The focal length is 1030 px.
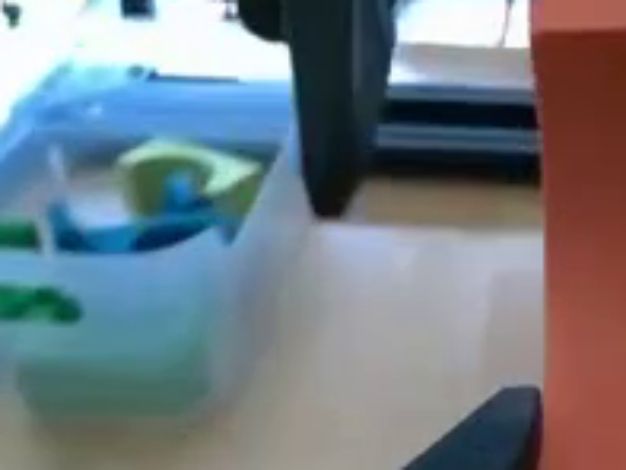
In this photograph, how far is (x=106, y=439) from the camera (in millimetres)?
395

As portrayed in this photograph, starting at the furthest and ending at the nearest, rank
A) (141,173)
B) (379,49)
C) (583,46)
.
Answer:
(141,173) > (379,49) > (583,46)

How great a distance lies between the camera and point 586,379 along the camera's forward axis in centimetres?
9.3

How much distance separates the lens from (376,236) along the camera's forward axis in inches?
19.31

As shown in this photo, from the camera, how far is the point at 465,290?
0.45m

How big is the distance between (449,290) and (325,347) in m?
0.06

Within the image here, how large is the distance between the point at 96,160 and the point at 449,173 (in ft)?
0.58

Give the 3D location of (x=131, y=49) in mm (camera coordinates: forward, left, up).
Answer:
(603, 95, 102)

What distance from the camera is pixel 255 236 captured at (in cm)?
40.9

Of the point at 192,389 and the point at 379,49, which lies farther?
the point at 192,389

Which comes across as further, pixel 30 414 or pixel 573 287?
pixel 30 414

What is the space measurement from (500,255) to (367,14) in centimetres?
31.3

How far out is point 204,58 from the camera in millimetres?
583

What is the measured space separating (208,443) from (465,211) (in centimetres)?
18.1

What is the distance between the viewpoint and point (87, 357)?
37.6cm

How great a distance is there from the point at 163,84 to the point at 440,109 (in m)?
0.14

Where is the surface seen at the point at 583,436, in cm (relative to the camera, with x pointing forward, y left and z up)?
(8.8, -2.4, -1.8)

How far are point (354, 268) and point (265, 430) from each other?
104 millimetres

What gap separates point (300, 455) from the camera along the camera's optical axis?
0.38 meters

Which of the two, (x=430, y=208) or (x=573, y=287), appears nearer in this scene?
(x=573, y=287)

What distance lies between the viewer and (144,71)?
0.58m

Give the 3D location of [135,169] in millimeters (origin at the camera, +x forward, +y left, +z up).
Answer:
(487, 75, 29)

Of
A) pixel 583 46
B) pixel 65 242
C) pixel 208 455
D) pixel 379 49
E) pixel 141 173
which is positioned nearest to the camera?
pixel 583 46
